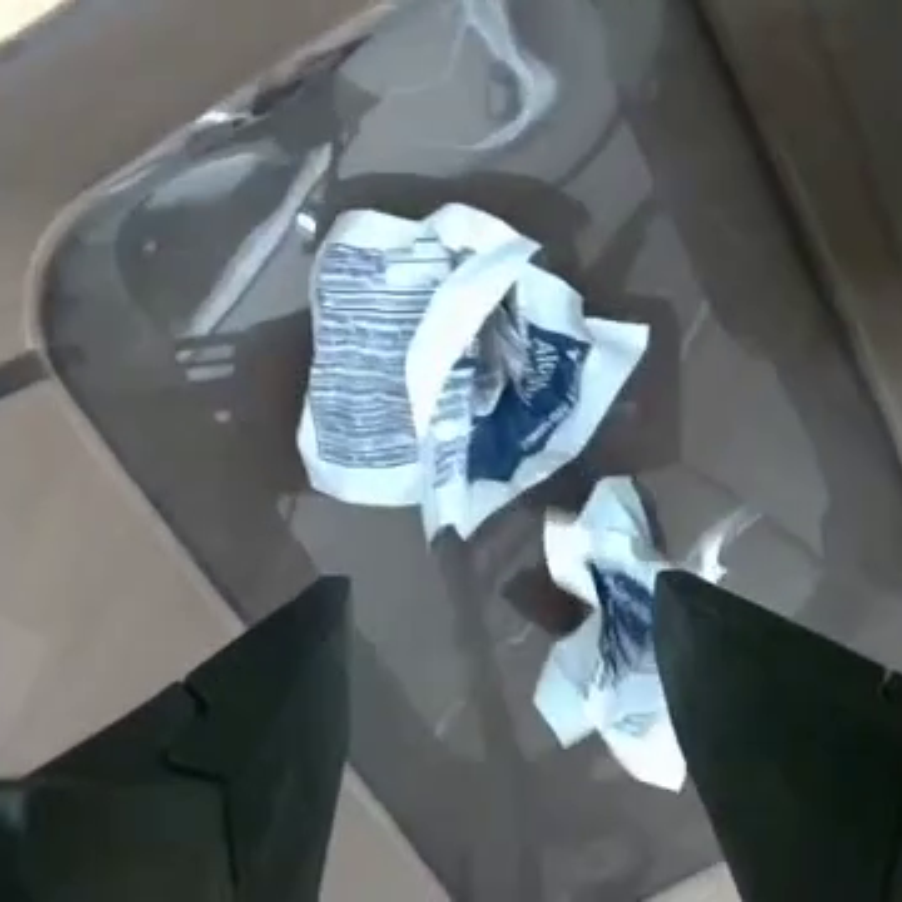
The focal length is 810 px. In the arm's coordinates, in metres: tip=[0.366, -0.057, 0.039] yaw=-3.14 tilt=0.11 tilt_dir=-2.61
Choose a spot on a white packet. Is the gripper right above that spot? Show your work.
White packet: at (469, 374)
Spot straight below the gripper: (468, 528)
Gap right in the image: about -0.001 m
Gap up in the image: about 0.027 m
Image right, in the arm's axes = (cos(yaw), sin(yaw)) = (cos(-3.14), sin(-3.14)) = (-1.000, -0.002)
Image up, in the arm's axes = (-sin(yaw), cos(yaw)) = (0.002, -1.000)
Move = gap right * image right + gap up * image up = -0.001 * (-1.000, -0.002) + 0.027 * (0.002, -1.000) = (0.001, -0.027) m
New position = tip + move = (0.366, -0.057) + (0.001, -0.027) = (0.367, -0.084) m
Length of the move = sqrt(0.001^2 + (-0.027)^2) = 0.027 m
Lined up (within 0.02 m)? 0.027 >= 0.02, so no
